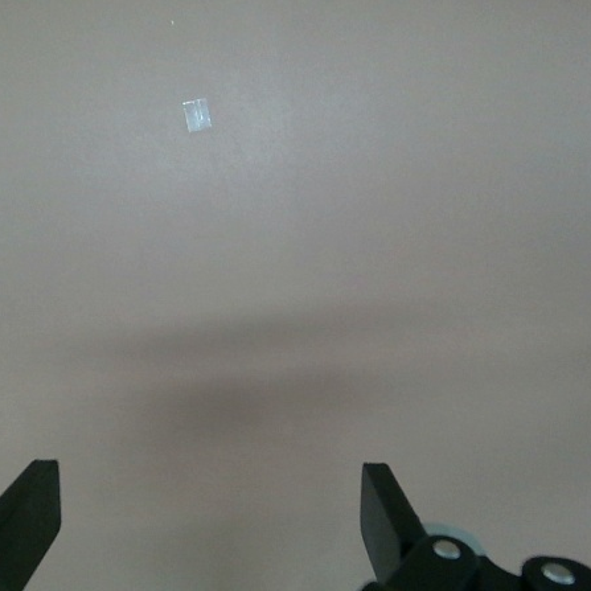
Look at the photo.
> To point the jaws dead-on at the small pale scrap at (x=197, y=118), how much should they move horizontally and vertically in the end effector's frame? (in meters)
Go 0.038 meters to the left and 0.193 meters up.
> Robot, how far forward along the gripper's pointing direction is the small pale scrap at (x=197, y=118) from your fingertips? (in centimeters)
Approximately 37.0 centimeters.
